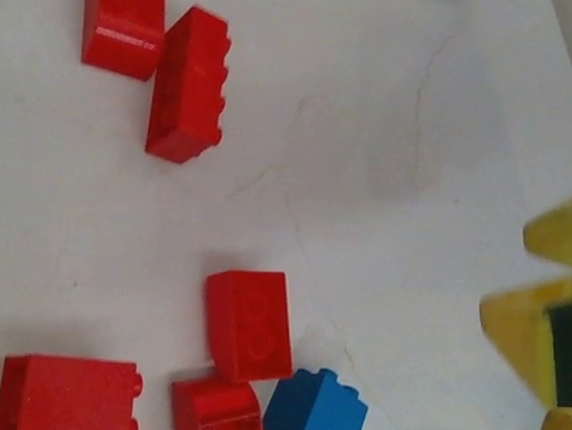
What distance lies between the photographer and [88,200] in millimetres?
230

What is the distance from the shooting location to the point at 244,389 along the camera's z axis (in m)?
0.235

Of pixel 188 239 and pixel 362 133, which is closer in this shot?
pixel 188 239

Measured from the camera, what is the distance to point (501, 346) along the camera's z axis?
191mm

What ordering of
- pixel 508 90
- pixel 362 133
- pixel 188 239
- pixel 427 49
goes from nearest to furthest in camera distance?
1. pixel 188 239
2. pixel 362 133
3. pixel 427 49
4. pixel 508 90

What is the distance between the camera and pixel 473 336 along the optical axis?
386 mm

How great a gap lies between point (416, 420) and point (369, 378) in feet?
0.152

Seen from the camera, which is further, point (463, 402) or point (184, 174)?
point (463, 402)

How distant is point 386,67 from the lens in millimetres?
389

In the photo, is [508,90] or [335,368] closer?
[335,368]

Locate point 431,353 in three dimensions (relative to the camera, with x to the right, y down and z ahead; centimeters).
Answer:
(9.1, 8.7, 35.3)

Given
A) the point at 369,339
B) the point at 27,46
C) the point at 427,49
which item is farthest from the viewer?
the point at 427,49

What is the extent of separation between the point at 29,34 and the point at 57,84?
23 mm

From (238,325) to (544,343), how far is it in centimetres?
11.9

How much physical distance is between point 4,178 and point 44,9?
79 mm

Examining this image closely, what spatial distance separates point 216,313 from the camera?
246mm

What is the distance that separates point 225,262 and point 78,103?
0.322ft

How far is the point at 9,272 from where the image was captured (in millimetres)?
203

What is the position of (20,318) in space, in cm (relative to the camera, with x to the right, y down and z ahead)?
(-10.0, 3.9, 20.2)

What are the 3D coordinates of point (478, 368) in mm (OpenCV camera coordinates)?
(129, 103, 382)

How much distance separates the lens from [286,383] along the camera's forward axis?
26.5cm

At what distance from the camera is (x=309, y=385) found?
0.254 metres

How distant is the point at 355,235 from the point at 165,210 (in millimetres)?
124
